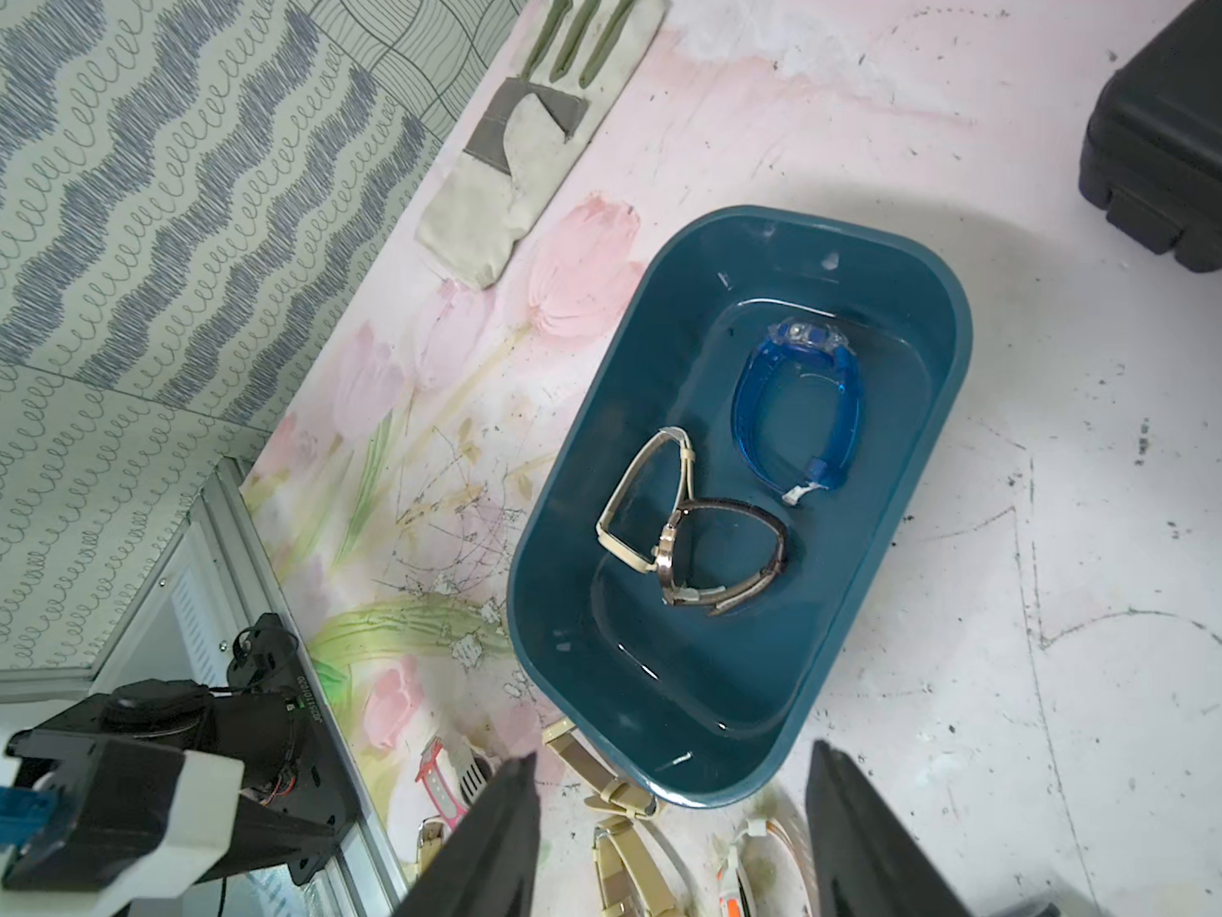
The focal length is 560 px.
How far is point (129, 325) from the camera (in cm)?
49.1
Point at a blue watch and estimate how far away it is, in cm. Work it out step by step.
Position in the image: (811, 343)
Opposite edges: (781, 498), (811, 321)
Size in pixels = √((811 - 781)² + (498 - 321)²) = 180 px
Physical size ≈ 8.7 cm
Depth = focal length · physical size / size in pixels = 560 · 8.7 / 180 = 27.1 cm
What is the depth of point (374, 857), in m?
0.385
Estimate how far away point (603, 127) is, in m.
0.433
